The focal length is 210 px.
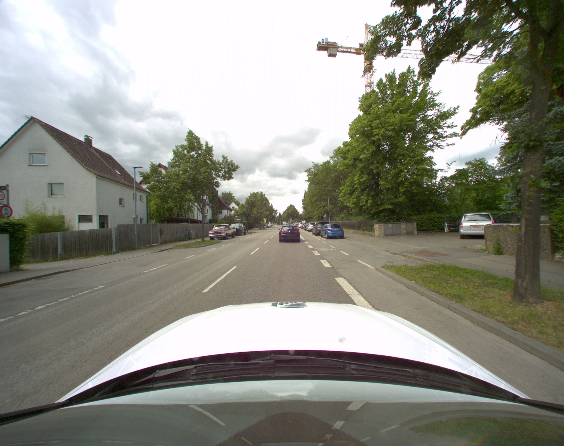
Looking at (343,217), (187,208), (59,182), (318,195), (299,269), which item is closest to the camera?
(299,269)

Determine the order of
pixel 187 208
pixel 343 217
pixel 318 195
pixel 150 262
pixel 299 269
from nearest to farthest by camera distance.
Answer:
pixel 299 269 → pixel 150 262 → pixel 187 208 → pixel 343 217 → pixel 318 195

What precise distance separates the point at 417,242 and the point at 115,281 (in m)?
15.0

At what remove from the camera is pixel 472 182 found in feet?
70.0

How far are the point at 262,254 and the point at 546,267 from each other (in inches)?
378

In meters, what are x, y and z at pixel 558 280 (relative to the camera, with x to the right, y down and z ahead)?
(6.22, 1.32, 4.82)

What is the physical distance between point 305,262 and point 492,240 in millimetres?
7028

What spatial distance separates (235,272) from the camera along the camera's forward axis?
6.76 m

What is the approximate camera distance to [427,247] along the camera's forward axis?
10791 mm

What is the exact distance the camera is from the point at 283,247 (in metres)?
13.4

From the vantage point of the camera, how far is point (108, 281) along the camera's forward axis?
642 cm

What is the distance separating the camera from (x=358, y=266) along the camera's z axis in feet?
24.2

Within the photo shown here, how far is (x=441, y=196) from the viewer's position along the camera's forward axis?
1861cm

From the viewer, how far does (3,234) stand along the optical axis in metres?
8.66

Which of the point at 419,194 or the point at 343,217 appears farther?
the point at 343,217

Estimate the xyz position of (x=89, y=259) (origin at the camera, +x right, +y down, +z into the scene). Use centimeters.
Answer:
(-1175, 225, 1260)

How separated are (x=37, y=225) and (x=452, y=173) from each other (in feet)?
103

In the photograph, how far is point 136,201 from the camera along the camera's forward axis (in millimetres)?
24389

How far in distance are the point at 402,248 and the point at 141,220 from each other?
2785 cm

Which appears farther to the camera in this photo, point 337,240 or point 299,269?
point 337,240

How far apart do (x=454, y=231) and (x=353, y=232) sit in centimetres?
914

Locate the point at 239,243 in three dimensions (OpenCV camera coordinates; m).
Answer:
(-3.93, 1.81, 17.78)

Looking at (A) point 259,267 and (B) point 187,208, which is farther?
(B) point 187,208
